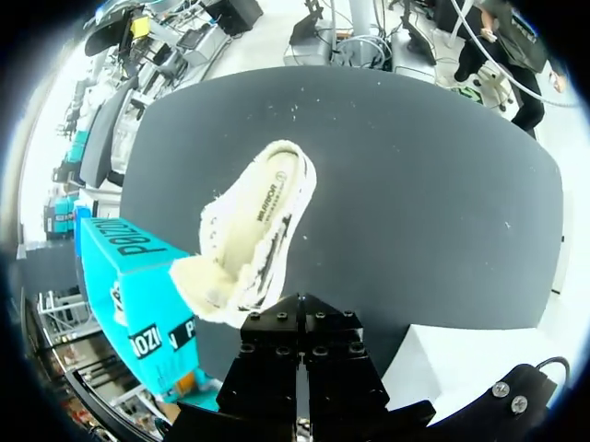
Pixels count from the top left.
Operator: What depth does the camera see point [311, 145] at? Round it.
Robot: Somewhere near 25 centimetres.
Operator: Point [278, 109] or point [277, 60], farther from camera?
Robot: Point [277, 60] sits farther back.
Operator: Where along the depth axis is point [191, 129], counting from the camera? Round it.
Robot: Around 32 centimetres.
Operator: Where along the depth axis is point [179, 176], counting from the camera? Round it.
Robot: Close to 33 centimetres.
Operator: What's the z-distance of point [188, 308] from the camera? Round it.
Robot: Its depth is about 30 centimetres.
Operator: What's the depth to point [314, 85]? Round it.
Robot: It's 25 centimetres away.
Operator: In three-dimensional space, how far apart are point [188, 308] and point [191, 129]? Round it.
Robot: Looks like 36 centimetres.
